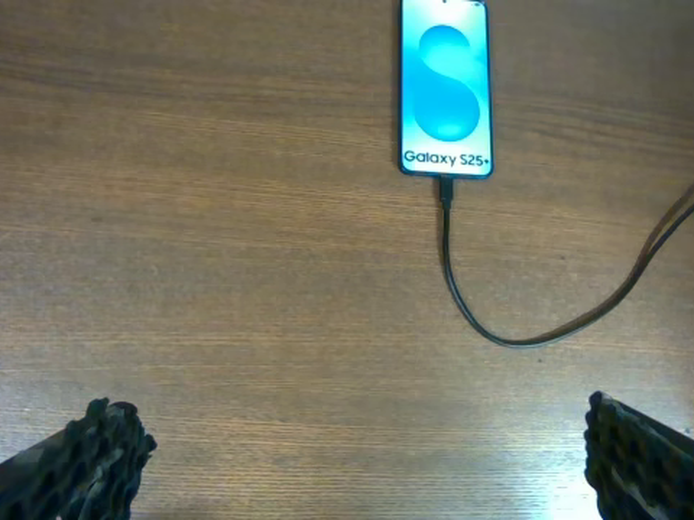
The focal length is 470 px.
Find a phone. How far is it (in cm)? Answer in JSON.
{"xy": [447, 129], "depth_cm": 37.1}
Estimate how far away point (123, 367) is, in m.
0.314
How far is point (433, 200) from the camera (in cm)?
36.9
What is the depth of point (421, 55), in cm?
37.9
